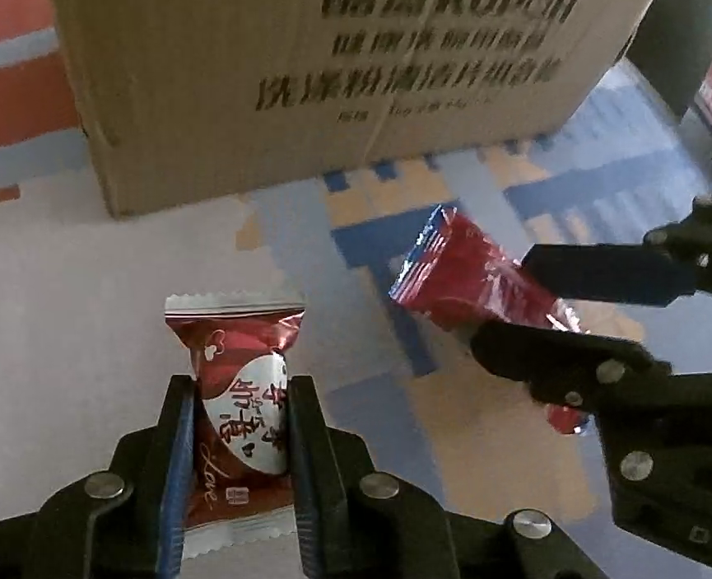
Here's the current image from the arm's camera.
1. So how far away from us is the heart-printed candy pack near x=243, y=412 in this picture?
0.108 metres
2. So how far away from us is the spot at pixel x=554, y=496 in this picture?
0.165 metres
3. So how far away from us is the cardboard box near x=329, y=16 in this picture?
0.123 metres
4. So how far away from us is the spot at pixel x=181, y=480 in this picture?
0.087 metres
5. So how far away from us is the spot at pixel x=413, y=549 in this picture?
0.068 metres
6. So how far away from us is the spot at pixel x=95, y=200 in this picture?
0.170 metres
